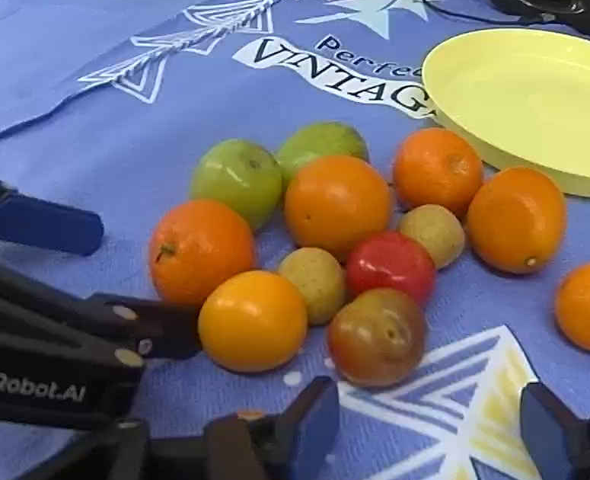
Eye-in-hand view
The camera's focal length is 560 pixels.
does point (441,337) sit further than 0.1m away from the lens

Yes.

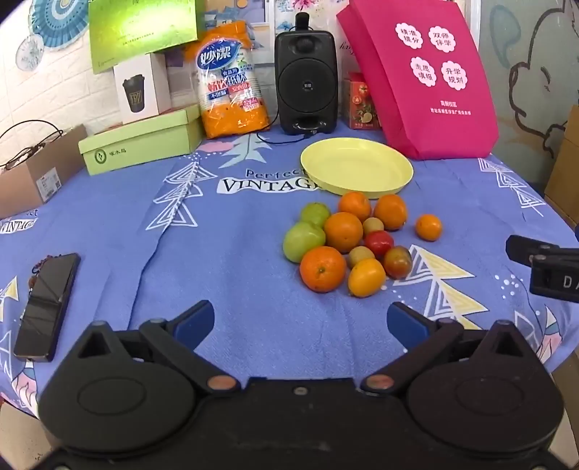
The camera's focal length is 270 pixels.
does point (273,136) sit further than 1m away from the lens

No.

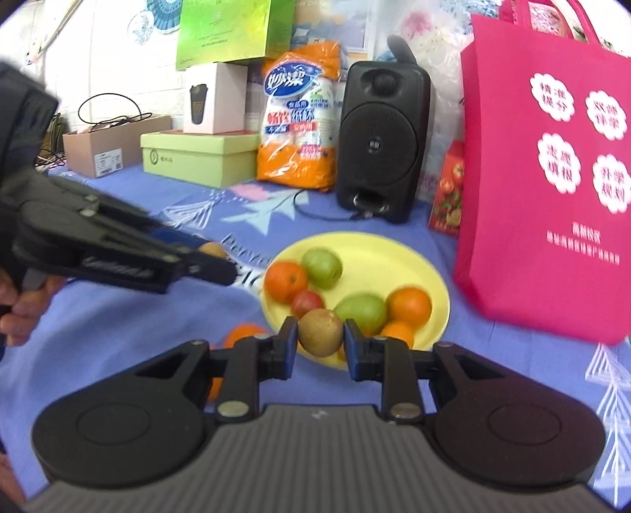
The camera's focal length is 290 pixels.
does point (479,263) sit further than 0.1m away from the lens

Yes.

